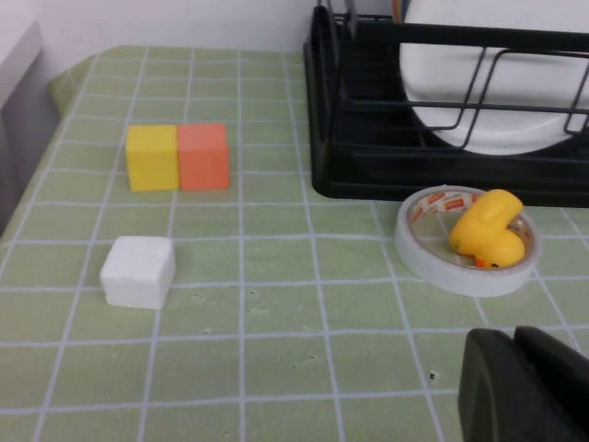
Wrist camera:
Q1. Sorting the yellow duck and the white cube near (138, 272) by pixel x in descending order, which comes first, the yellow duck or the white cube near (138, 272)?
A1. the yellow duck

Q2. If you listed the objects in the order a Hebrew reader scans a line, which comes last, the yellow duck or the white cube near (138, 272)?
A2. the white cube

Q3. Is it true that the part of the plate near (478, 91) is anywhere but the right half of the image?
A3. no

